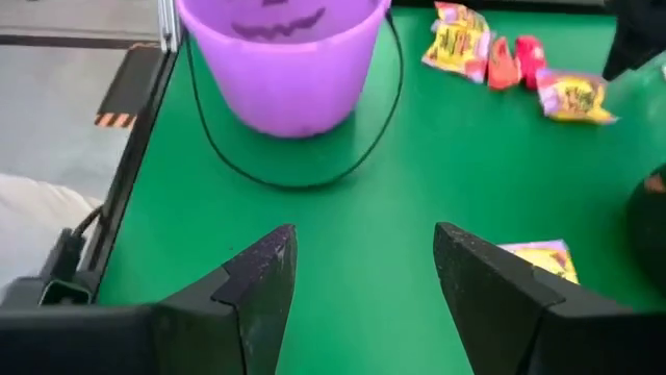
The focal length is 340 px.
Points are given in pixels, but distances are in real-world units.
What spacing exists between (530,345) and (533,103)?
0.407m

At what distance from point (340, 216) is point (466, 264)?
0.233 m

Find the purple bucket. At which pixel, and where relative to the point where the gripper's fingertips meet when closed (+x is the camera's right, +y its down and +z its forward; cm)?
(279, 63), offset (-4.7, -10.4, 12.8)

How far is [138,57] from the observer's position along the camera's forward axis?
1555 mm

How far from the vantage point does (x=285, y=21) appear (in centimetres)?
38.3

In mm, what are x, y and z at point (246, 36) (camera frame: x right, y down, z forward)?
(-94, -164, 372)

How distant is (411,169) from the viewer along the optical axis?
343 mm

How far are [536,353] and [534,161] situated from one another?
345 millimetres

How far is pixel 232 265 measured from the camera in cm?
7.6

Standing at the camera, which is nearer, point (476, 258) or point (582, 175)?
point (476, 258)

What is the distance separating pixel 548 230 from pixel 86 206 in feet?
2.071

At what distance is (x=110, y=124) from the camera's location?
53.77 inches

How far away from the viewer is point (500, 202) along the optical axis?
327 millimetres

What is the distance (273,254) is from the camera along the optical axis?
81 millimetres

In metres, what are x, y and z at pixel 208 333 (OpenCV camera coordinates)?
(-0.018, 0.022, 0.049)

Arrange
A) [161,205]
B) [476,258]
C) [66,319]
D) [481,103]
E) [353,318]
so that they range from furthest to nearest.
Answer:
1. [481,103]
2. [161,205]
3. [353,318]
4. [476,258]
5. [66,319]

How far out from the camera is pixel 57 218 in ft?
1.629
